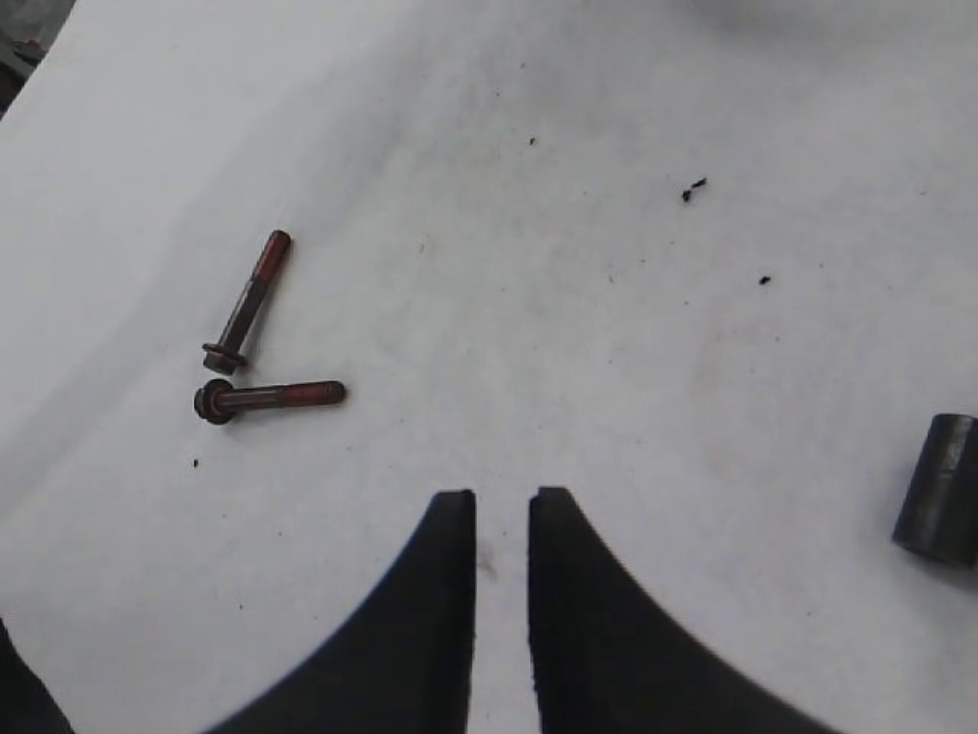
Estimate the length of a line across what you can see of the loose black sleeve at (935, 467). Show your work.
Actual span ≈ 3.5 cm
Edges: (935, 415), (935, 561)
Span in pixels = 561 - 415 = 146 px
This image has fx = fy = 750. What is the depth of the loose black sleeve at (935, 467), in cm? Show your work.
Depth = focal length · actual span / span in pixels = 750 · 3.5 / 146 = 18.0 cm
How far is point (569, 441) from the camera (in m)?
0.248
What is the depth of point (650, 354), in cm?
24.4
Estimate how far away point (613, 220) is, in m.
0.272
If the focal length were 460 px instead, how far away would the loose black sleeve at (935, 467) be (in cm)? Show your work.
Depth = focal length · actual span / span in pixels = 460 · 3.5 / 146 = 11.0 cm
